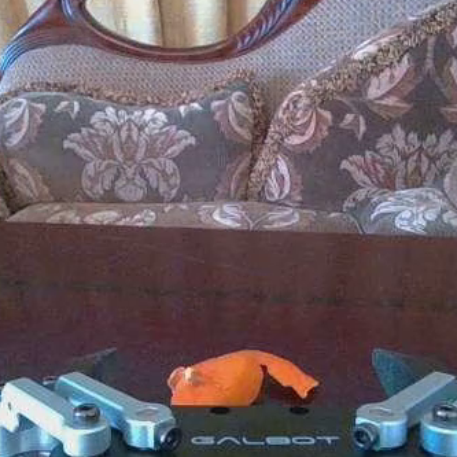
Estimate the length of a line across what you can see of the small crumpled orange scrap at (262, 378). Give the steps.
Actual size ≈ 6.2 cm
Opposite edges: (168, 378), (313, 378)
Size in pixels = 313 - 168 = 145 px
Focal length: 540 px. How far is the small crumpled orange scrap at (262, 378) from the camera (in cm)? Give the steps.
Distance from the camera = focal length * actual size / size in pixels = 540 * 6.2 / 145 = 23.1 cm
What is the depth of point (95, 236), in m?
0.36
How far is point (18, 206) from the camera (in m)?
1.38
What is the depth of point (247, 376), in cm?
21.9
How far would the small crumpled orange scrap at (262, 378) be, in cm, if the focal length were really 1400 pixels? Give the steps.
Distance from the camera = focal length * actual size / size in pixels = 1400 * 6.2 / 145 = 59.9 cm
